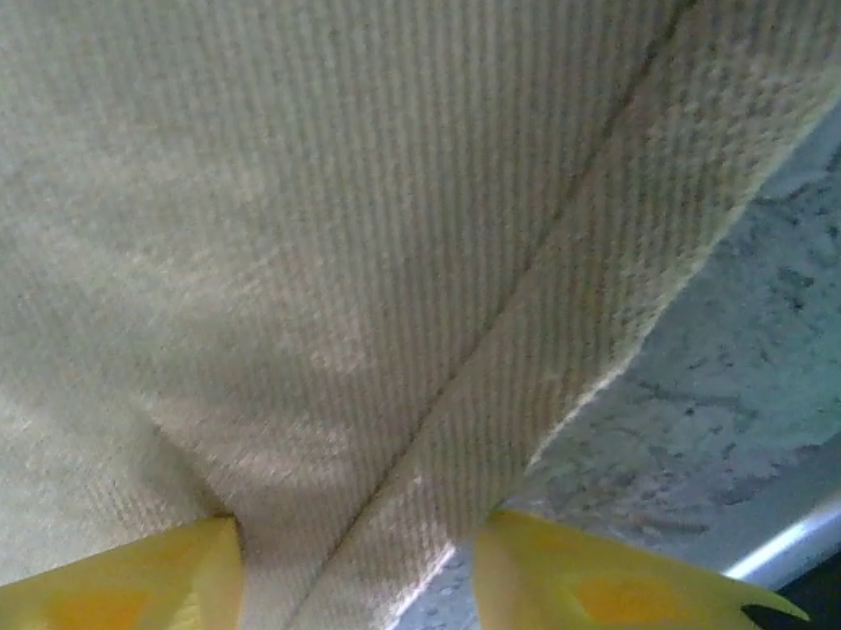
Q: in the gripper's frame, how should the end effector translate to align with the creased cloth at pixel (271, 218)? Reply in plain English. Centering the claw on the creased cloth at pixel (271, 218) means moving it 0.009 m left and 0.052 m up.
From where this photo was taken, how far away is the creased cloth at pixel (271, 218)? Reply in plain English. The creased cloth at pixel (271, 218) sits 0.065 m from the camera.
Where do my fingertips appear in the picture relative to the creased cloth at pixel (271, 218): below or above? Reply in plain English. In the picture, the fingertips are below the creased cloth at pixel (271, 218).
